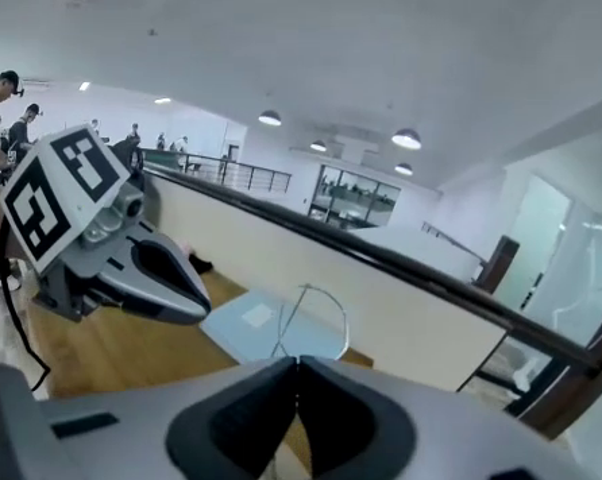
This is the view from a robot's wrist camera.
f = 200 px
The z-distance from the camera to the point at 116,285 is 12 centimeters.
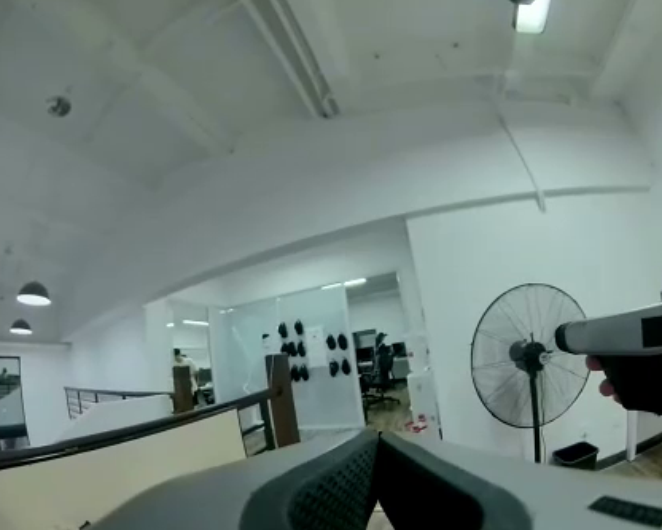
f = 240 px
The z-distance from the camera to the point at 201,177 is 285 centimeters.
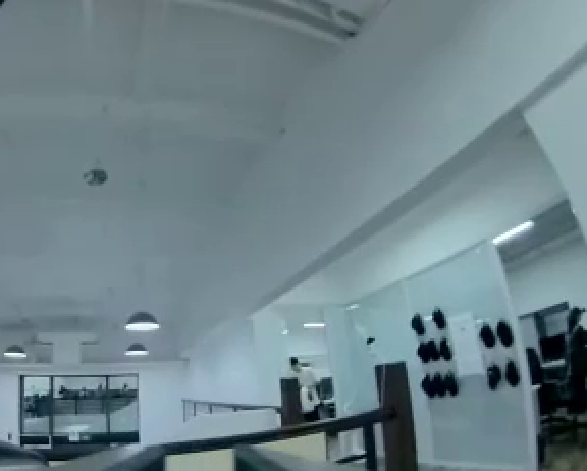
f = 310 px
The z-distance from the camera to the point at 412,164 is 180 centimeters.
